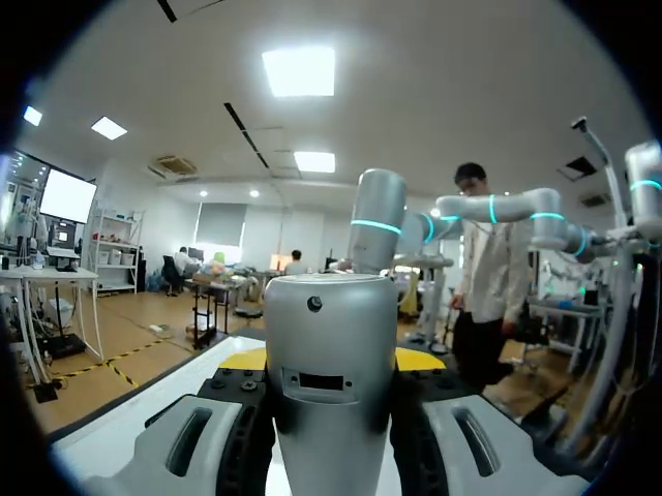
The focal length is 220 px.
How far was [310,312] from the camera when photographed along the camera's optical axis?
6.7cm

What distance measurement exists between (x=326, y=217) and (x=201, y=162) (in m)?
3.012

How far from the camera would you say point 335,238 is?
5028 millimetres

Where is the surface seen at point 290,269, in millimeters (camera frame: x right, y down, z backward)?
(-855, 255, -4006)

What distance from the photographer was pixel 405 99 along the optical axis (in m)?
1.653

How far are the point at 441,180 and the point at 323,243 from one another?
2.871 m

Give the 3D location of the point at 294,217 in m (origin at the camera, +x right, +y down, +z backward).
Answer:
(-0.969, -0.878, -4.950)

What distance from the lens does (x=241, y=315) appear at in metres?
2.272

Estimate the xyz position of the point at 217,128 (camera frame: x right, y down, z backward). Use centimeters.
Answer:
(-153.9, -165.0, -219.0)

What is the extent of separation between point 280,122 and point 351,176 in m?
1.715

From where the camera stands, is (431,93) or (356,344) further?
(431,93)

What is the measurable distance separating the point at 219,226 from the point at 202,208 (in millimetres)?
752

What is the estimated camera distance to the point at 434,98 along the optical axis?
1.536 metres

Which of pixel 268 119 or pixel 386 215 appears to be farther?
pixel 268 119

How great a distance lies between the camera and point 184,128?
203.6 centimetres

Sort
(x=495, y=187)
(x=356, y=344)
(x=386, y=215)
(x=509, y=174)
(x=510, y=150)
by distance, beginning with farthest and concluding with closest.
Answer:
(x=495, y=187) → (x=509, y=174) → (x=510, y=150) → (x=386, y=215) → (x=356, y=344)

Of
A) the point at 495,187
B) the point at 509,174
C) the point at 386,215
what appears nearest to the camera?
the point at 386,215

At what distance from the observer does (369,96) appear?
170.1 centimetres

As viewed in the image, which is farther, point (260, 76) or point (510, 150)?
point (510, 150)

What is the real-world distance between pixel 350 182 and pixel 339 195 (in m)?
0.530

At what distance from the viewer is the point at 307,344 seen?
0.067 meters

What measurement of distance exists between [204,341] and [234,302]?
137.9 cm

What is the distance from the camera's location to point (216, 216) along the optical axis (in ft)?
15.366
